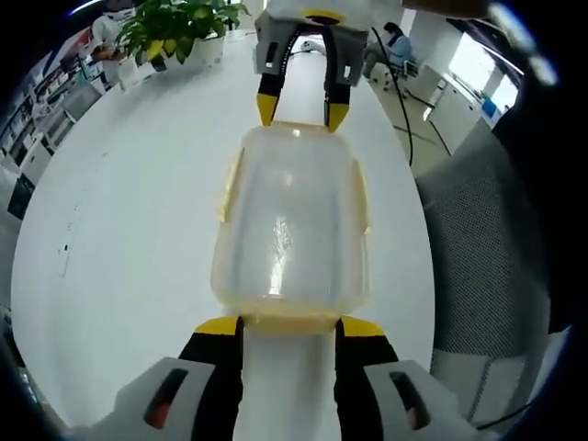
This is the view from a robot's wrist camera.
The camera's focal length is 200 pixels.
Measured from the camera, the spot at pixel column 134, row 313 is 15 centimeters away.
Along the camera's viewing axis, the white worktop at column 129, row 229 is 19 centimeters out.
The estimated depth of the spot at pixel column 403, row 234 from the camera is 23 centimeters.
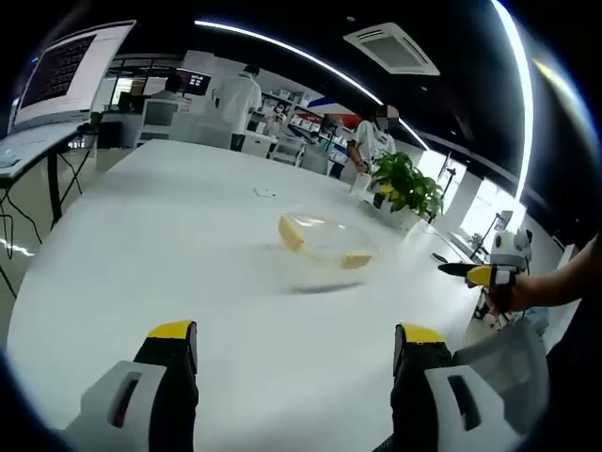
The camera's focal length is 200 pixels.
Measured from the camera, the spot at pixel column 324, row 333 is 23 centimeters away.
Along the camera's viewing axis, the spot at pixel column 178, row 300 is 18 centimeters out.
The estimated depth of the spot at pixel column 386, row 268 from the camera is 45 centimeters.
